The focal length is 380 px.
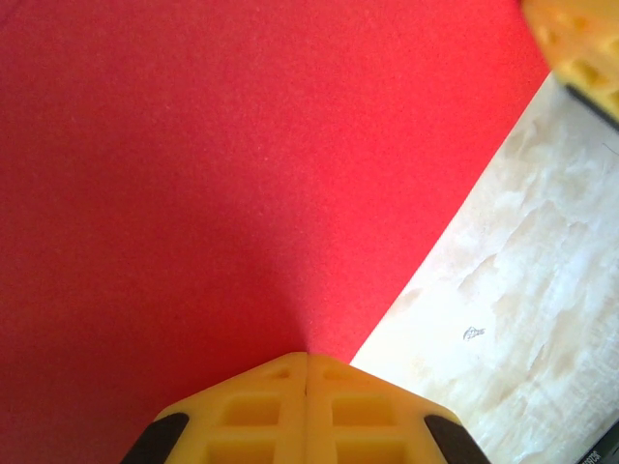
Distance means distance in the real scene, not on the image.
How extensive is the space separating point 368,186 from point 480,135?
40 millimetres

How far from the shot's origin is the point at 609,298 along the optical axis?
21.5 cm

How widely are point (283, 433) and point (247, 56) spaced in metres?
0.060

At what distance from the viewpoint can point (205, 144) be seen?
63 mm

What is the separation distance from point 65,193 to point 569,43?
111 millimetres

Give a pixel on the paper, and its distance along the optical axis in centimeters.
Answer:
(223, 174), 6.7 centimeters

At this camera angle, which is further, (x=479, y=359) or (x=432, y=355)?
(x=479, y=359)

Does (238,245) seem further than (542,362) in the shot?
No

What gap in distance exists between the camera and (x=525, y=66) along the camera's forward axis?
10.1 cm

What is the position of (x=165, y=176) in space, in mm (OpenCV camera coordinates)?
(-22, -10, 62)

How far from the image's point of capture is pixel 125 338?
0.067 m

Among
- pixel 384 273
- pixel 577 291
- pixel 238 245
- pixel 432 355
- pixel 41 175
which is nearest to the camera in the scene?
pixel 41 175

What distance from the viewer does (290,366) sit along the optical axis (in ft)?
0.272

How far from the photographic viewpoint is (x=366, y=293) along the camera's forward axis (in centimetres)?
9.7

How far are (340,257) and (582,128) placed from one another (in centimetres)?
10.8

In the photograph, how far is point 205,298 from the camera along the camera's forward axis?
7.3 cm

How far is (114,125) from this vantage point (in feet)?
0.182

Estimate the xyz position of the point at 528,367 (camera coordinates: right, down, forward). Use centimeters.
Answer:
(10.8, 6.4, 18.0)
